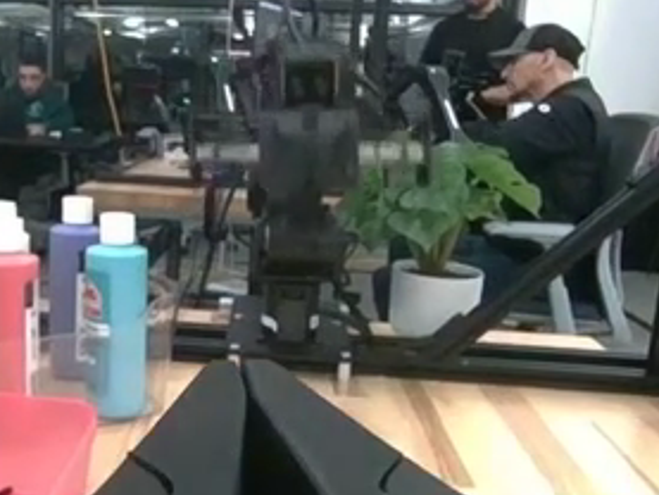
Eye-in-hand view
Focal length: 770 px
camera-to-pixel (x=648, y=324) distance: 845mm
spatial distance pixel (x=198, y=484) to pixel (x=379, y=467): 18mm
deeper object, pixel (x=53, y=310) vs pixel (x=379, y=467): pixel (x=53, y=310)
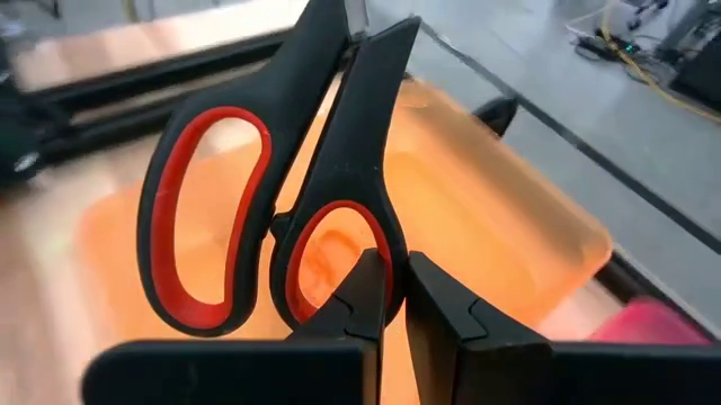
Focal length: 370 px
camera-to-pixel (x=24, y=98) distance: 281mm
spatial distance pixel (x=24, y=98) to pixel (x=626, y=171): 2049mm
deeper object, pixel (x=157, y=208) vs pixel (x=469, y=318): pixel (x=157, y=208)
